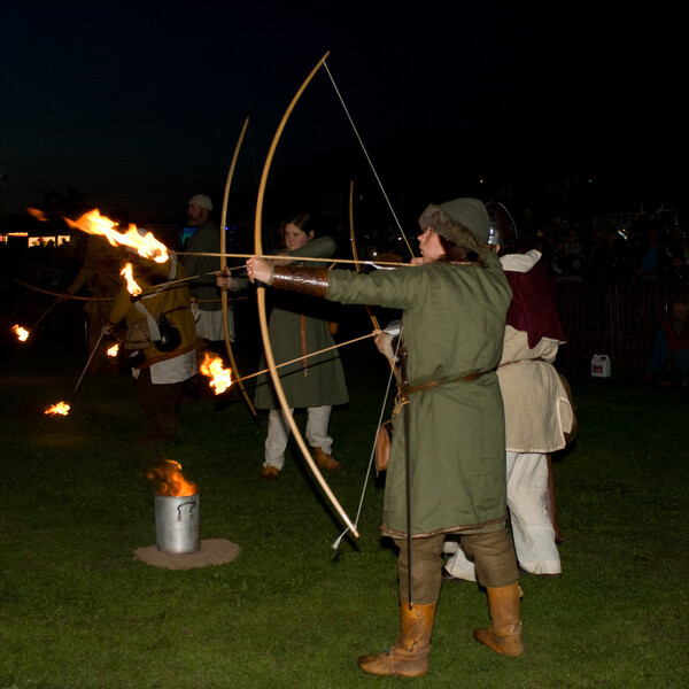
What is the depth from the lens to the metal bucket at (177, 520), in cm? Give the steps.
Edges: (177, 496), (177, 554)
Actual size parallel to the image plane ≈ 33.0 cm
Size in pixels = 554 - 496 = 58 px
Focal length ≈ 910 px
Depth = focal length × actual size / size in pixels = 910 × 33.0 / 58 = 517.8 cm
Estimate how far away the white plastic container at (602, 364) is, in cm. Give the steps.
Edges: (601, 354), (601, 378)
Actual size parallel to the image plane ≈ 33.2 cm
Size in pixels = 378 - 354 = 24 px
Depth = focal length × actual size / size in pixels = 910 × 33.2 / 24 = 1258.8 cm
